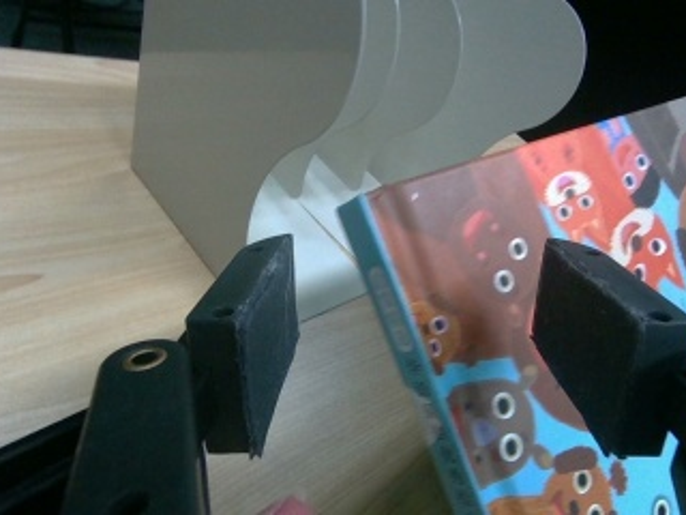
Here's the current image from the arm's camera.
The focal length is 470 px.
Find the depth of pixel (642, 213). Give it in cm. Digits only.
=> 14.8
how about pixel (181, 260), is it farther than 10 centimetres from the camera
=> Yes
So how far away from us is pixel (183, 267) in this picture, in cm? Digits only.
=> 24.2
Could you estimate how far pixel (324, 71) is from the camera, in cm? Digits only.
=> 14.7
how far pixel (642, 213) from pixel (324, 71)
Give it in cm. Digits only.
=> 11.4
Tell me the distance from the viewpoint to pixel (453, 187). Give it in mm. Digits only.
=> 128
